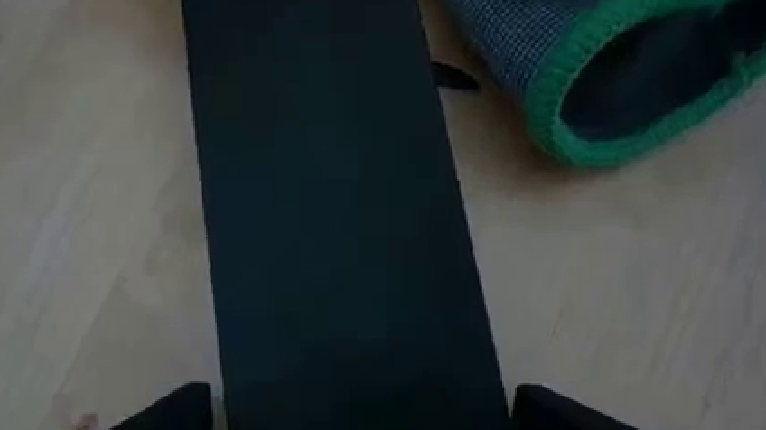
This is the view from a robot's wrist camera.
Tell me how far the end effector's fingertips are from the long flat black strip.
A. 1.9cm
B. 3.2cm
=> A
